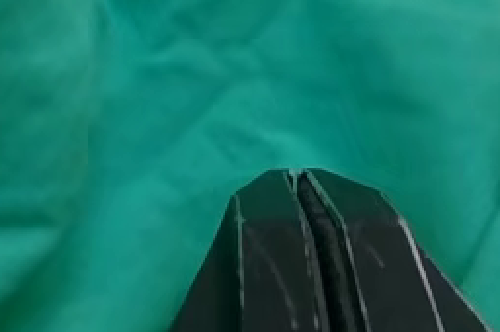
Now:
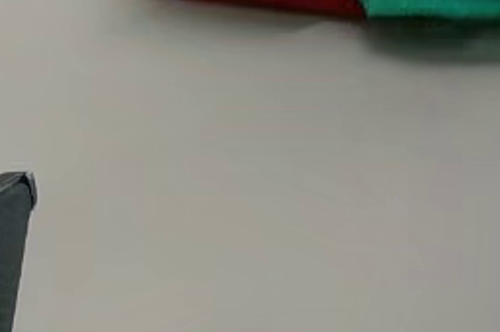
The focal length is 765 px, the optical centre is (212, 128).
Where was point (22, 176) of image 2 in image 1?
on the gripper
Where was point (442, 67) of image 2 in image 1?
out of view
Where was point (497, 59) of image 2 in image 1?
out of view
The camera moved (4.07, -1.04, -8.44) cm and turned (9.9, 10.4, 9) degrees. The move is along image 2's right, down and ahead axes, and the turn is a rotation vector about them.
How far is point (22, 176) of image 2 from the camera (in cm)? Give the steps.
Match in image 1: it moves with the camera, so can't triangulate
Estimated depth ~ 9.8 cm
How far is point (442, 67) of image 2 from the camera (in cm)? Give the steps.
Match in image 1: out of view, so can't triangulate
Estimated depth ~ 34.0 cm
